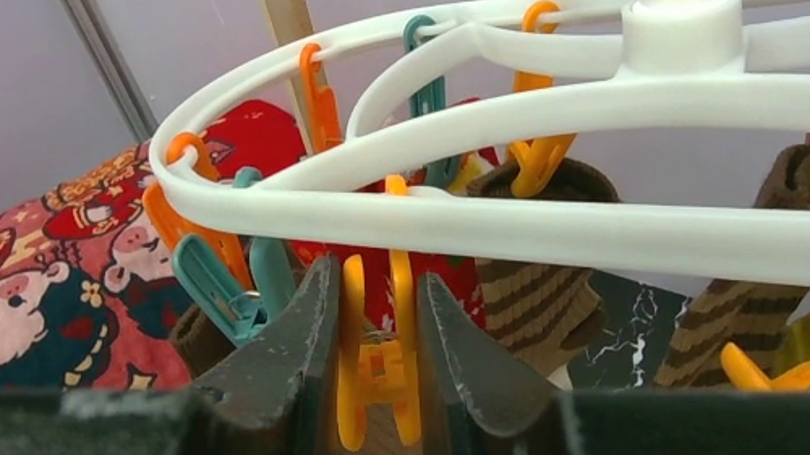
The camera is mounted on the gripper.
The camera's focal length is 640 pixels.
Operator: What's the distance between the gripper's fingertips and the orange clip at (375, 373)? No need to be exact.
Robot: Approx. 2 cm.
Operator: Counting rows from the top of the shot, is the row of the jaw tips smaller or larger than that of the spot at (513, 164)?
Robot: Larger.
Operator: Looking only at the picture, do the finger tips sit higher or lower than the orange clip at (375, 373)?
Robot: Higher.
